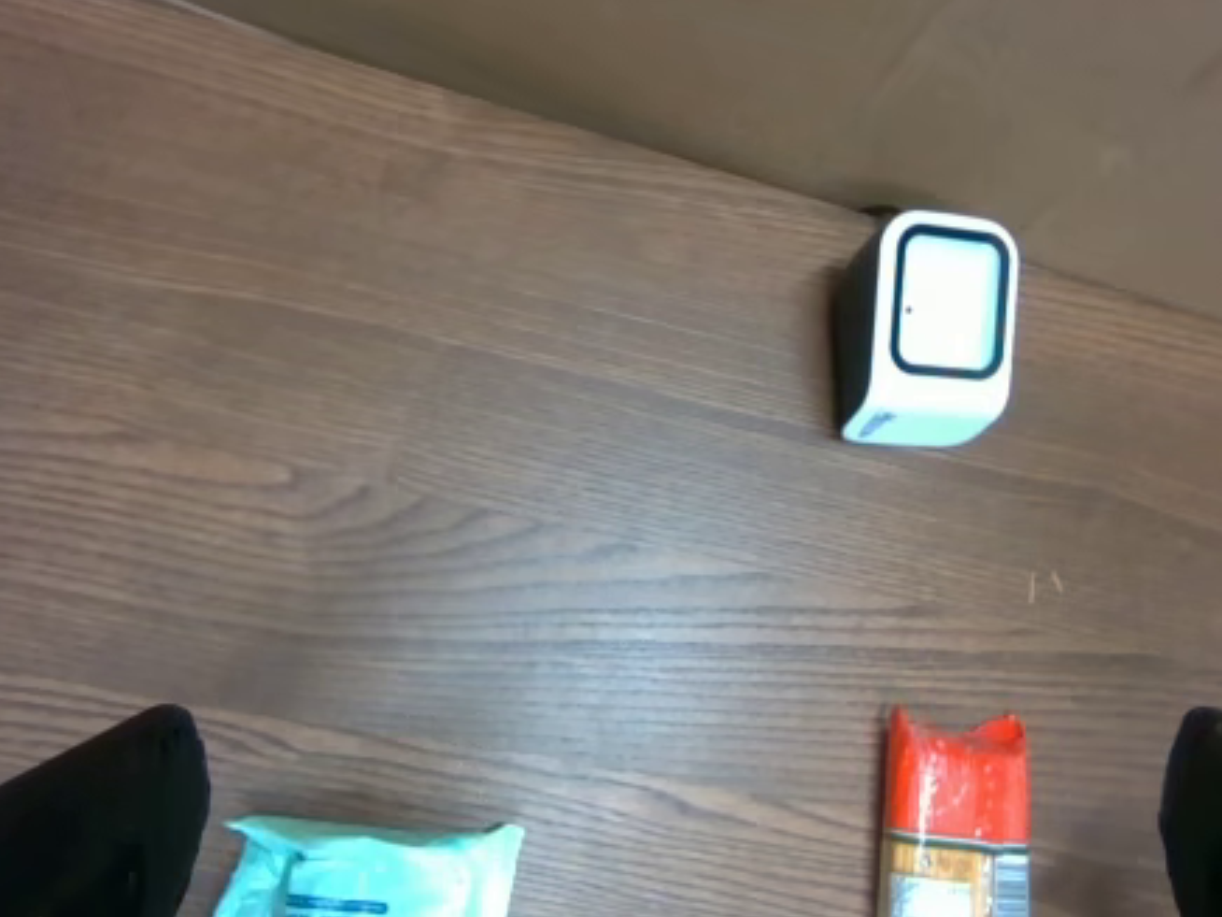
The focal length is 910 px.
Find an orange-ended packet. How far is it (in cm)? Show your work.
Location: (957, 772)
Edge pixels: (884, 824), (1027, 824)
Size in the image = 1027 - 884 = 143 px
True size ≈ 8.1 cm
Depth = focal length · true size / size in the image = 910 · 8.1 / 143 = 51.5 cm
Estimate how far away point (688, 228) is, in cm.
58.1
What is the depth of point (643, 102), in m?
0.56
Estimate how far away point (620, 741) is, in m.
0.48
